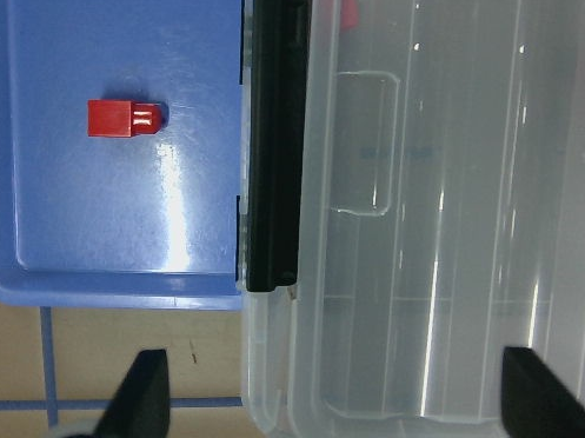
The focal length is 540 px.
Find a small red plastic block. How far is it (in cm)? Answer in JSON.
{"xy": [113, 119], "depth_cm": 45.2}
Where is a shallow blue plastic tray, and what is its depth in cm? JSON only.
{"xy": [87, 7], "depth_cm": 47.3}
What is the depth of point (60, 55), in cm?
47.8
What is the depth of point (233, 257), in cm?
50.0
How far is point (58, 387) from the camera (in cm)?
51.2
